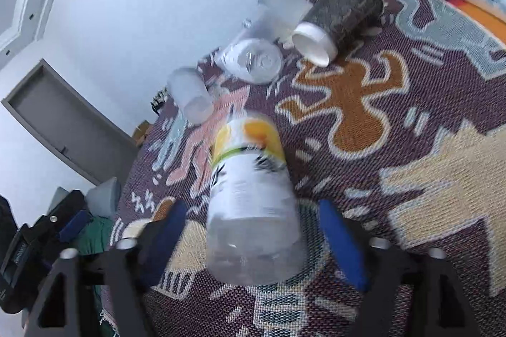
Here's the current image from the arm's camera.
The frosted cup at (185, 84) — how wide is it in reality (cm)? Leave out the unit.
6.4
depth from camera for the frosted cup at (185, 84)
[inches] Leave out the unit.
16.2
